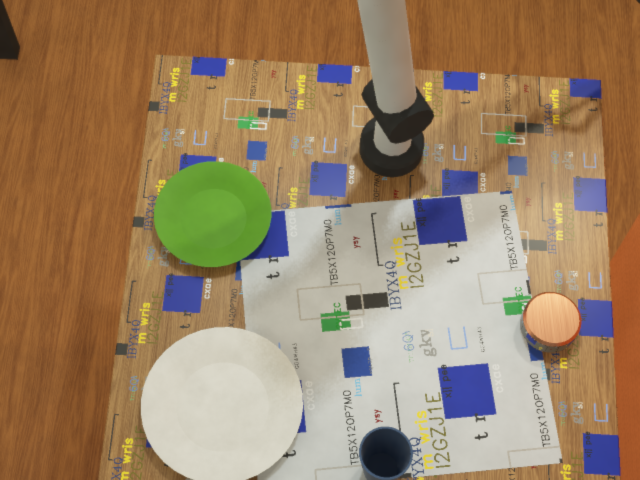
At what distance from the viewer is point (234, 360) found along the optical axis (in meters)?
1.70

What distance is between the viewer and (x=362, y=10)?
1.45 meters

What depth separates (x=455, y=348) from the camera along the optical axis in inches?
67.76

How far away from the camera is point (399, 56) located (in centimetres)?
154.3

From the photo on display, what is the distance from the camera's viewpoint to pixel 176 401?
167.6 centimetres

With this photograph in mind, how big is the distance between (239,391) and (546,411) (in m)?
0.44

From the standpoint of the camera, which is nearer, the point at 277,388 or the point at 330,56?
the point at 277,388

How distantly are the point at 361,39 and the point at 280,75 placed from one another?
1.16 metres

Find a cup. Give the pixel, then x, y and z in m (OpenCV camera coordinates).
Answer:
[385,453], at (0.092, 0.299, 1.650)

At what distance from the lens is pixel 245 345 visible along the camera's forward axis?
1.70 m

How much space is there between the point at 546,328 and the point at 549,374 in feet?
0.22

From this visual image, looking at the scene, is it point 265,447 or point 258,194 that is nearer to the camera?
point 265,447

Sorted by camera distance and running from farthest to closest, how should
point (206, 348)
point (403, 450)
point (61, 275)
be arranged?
point (61, 275), point (206, 348), point (403, 450)

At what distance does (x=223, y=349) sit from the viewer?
170.4 centimetres

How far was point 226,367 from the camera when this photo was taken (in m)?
1.70

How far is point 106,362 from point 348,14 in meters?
1.10

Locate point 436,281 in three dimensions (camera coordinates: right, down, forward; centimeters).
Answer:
(17.5, 6.2, 176.5)

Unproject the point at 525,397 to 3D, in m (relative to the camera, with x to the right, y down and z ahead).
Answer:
(0.295, 0.226, 1.692)

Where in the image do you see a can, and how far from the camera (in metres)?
(550, 322), 1.703 metres
